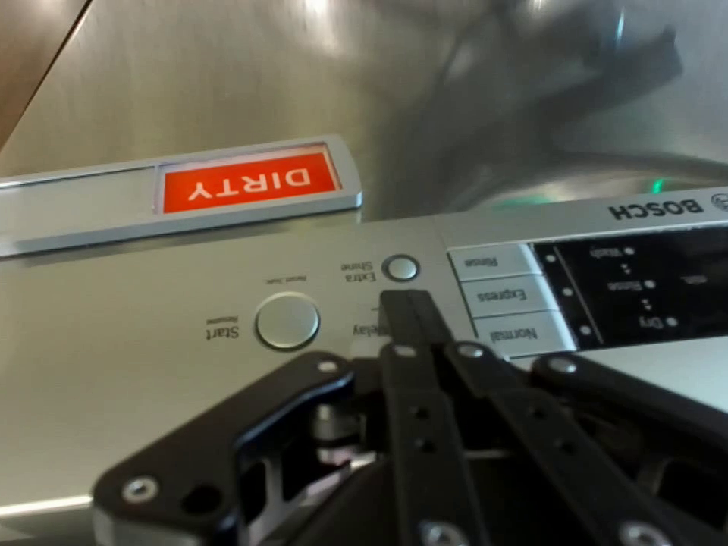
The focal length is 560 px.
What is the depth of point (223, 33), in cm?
43.4
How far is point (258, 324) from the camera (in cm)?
18.3
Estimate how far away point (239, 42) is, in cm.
41.9
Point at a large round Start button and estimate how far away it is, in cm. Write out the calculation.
Pixel: (288, 321)
Endpoints: (255, 321), (320, 321)
Apparent size = 320 - 255 = 65 px
Actual size ~ 2.2 cm
Distance from the camera = focal length * actual size / apparent size = 560 * 2.2 / 65 = 19.0 cm
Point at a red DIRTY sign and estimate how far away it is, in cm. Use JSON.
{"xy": [253, 183], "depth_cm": 24.9}
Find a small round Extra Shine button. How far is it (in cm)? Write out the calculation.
Pixel: (400, 267)
Endpoints: (381, 268), (419, 268)
Apparent size = 419 - 381 = 38 px
Actual size ~ 1.3 cm
Distance from the camera = focal length * actual size / apparent size = 560 * 1.3 / 38 = 19.2 cm
